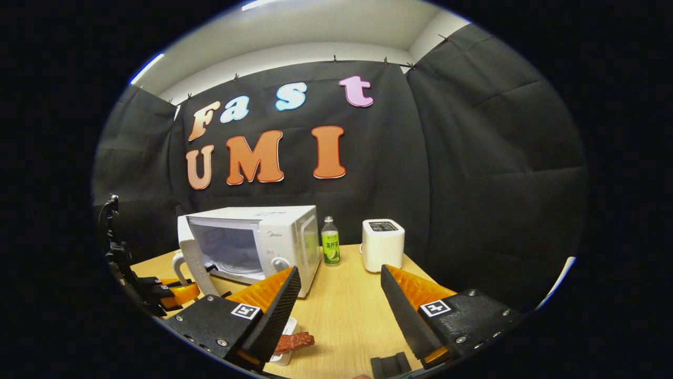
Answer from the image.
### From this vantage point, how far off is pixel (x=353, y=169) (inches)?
33.9 inches

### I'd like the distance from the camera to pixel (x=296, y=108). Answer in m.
0.823 meters

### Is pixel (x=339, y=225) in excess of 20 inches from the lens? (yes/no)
yes

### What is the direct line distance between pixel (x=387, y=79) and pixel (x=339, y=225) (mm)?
1104 millimeters

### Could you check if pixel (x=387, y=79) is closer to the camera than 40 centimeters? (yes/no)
no

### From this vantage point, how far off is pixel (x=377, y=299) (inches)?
13.8 inches

